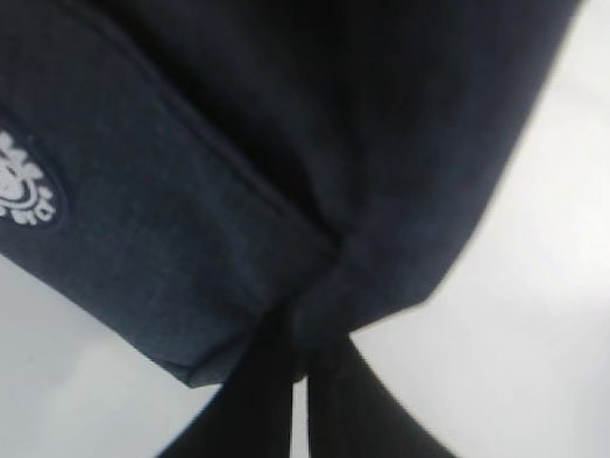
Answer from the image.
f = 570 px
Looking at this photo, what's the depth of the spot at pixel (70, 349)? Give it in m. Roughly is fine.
0.19 meters.
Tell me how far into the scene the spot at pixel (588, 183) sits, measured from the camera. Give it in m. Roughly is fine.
0.23 meters.
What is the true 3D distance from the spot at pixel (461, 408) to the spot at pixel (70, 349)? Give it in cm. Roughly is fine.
14 centimeters.
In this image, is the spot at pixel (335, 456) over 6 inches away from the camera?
No.
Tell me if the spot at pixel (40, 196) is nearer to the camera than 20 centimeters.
Yes.
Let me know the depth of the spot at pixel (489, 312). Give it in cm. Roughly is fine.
22 centimeters.
